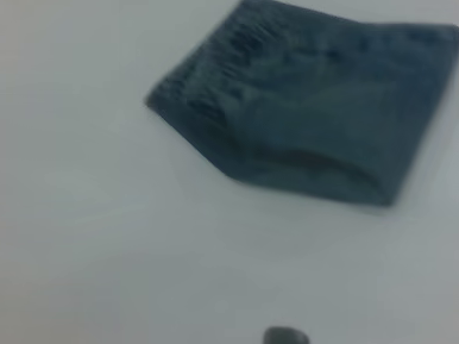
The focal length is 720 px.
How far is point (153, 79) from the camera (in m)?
0.782
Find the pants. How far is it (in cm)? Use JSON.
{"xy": [314, 118], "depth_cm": 63.1}
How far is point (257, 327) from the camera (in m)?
0.584
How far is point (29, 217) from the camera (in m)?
0.707
